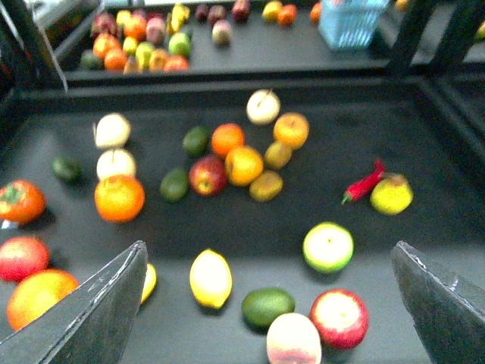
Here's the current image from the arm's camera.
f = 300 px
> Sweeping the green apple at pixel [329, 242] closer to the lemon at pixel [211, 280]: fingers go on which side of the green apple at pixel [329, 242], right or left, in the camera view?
right
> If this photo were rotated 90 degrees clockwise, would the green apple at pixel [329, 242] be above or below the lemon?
below
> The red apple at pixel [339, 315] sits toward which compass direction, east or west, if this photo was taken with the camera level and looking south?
west
